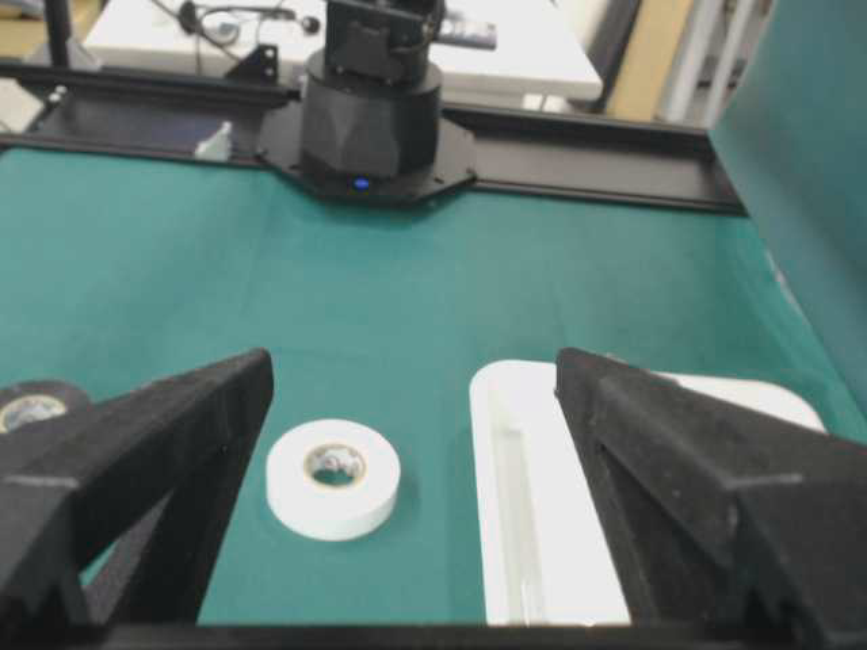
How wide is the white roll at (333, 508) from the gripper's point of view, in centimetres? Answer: approx. 7.3 centimetres
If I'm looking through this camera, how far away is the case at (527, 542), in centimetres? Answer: approx. 48.4 centimetres
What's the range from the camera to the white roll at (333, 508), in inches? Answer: approx. 18.4 inches
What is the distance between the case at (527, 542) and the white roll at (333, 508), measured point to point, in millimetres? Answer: approx. 108 millimetres
